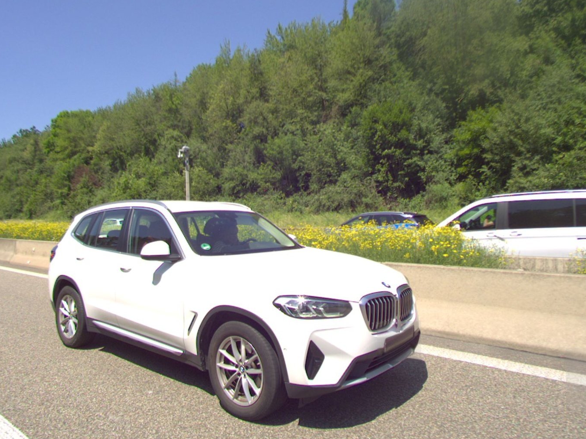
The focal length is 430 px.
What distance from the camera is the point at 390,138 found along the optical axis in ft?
115

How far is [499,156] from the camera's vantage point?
29308 mm

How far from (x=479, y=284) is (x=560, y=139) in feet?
88.4

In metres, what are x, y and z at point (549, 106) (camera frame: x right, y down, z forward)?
(16.61, -7.15, 28.94)

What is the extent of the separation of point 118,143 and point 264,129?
42.1 m

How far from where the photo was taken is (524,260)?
6763 mm

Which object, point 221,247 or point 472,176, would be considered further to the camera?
point 472,176

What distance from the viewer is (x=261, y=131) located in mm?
46532

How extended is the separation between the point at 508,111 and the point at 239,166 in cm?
2889

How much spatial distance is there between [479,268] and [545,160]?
27.2 metres

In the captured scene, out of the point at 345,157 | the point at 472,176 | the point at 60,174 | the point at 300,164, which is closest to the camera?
the point at 472,176

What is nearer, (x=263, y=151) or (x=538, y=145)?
(x=538, y=145)

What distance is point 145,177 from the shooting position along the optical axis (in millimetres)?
60433

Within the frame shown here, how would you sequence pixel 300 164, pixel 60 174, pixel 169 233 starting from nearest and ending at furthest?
1. pixel 169 233
2. pixel 300 164
3. pixel 60 174

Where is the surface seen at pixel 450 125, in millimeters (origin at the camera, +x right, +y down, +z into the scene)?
(14045, -8277, 39516)

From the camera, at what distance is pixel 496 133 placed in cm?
3019

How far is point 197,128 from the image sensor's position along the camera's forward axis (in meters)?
68.2

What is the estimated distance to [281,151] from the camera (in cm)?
4386

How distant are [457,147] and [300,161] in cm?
1576

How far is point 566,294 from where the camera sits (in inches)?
185

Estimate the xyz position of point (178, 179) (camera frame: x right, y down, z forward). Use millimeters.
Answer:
(-13196, -4459, 48764)

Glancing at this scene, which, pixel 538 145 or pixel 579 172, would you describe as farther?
pixel 538 145

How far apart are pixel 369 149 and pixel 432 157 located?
5.16 metres
